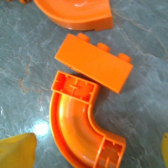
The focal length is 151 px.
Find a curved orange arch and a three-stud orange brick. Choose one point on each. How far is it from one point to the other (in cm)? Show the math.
Curved orange arch: at (74, 135), depth ≈ 10.9 cm
Three-stud orange brick: at (93, 67), depth ≈ 9.5 cm
Difference across the image ≈ 5.0 cm
Depth difference = 10.9 - 9.5 = 1.4 cm
Total distance = sqrt(difference across the image^2 + depth difference^2) = sqrt(5.0^2 + 1.4^2) = 5.2 cm
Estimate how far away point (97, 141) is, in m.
0.11
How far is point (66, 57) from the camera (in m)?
0.10
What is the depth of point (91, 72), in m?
0.10
